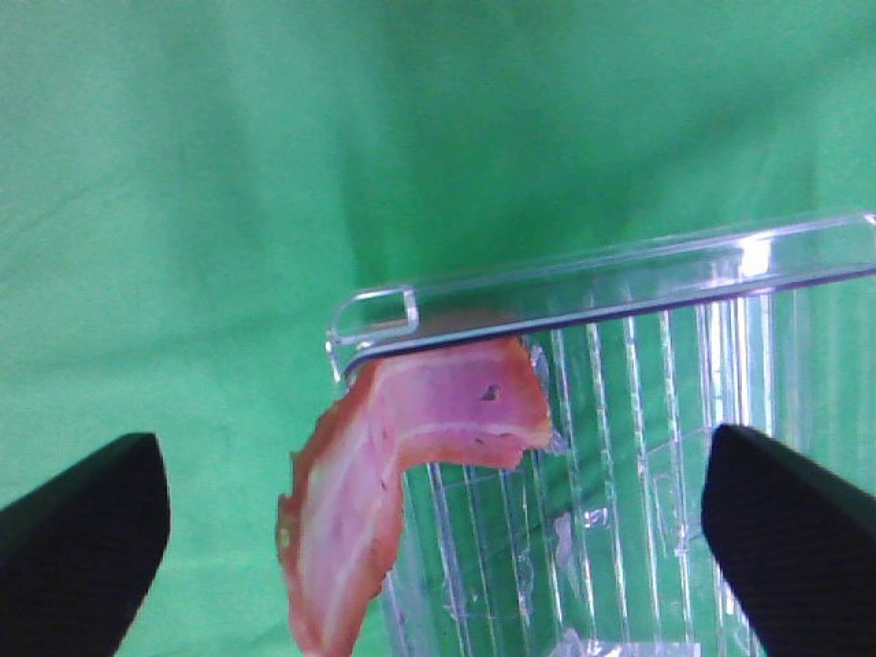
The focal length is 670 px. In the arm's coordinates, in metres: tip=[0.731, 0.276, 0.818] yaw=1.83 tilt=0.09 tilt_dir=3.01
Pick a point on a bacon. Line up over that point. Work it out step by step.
Bacon: at (467, 404)
Where the gripper would land: (422, 342)
Gap right in the picture ≈ 0.014 m
Gap up in the picture ≈ -0.023 m
Picture right, in the arm's axes = (cos(yaw), sin(yaw)) = (cos(1.83), sin(1.83)) = (-0.256, 0.967)
Picture up, in the arm's axes = (-sin(yaw), cos(yaw)) = (-0.967, -0.256)
Move = gap right * picture right + gap up * picture up = 0.014 * (-0.256, 0.967) + (-0.023) * (-0.967, -0.256) = (0.019, 0.019) m
Goal = tip + move = (0.731, 0.276) + (0.019, 0.019) = (0.750, 0.295) m
Distance to move = sqrt(0.019^2 + 0.019^2) = 0.027 m
Lined up to begin with (within 0.02 m)? 0.027 >= 0.02, so no
